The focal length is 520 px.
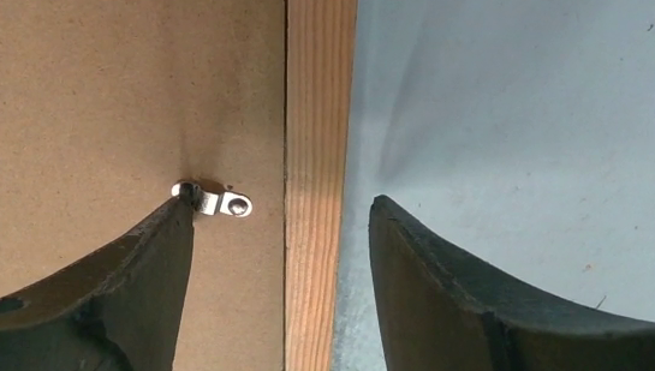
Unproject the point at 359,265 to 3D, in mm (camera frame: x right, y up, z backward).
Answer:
(10, -26, -175)

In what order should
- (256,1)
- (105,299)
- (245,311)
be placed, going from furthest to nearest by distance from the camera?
(245,311) > (256,1) > (105,299)

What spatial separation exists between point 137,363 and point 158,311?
0.014 m

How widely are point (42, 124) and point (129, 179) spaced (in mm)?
28

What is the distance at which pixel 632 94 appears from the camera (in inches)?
5.67

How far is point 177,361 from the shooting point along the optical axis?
192 millimetres

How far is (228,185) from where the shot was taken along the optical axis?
150 mm

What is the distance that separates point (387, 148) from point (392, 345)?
5.6 centimetres

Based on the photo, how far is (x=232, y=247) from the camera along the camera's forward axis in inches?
6.41

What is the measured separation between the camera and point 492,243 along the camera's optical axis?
0.170m

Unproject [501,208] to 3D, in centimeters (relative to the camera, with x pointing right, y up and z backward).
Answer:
(5.3, -0.7, -16.3)

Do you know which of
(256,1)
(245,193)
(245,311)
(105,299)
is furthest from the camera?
(245,311)

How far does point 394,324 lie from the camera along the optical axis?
0.116 meters

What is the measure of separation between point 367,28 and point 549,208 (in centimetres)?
8.0

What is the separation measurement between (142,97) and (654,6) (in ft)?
0.434

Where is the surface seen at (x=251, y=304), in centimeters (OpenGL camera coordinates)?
(-2.6, -4.0, -17.6)

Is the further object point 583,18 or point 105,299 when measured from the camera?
point 583,18

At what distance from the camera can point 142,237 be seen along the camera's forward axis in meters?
0.105

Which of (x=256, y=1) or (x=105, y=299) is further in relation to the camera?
(x=256, y=1)

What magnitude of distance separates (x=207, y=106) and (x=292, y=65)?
0.085ft

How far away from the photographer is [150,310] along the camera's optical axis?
97 millimetres

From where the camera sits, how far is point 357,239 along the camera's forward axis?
16.8 centimetres

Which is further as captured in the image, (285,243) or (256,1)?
(285,243)
